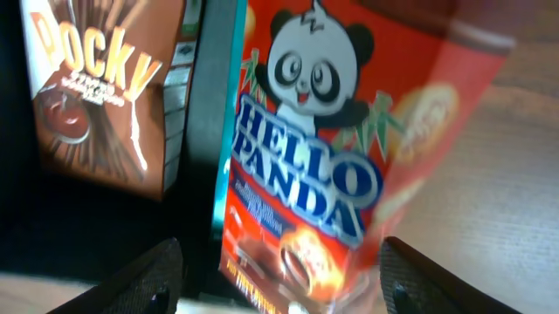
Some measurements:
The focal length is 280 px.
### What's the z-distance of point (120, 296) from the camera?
~60 mm

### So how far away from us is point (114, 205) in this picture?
~178 mm

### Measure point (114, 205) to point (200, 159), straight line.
~60 mm

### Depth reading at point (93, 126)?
~150 mm

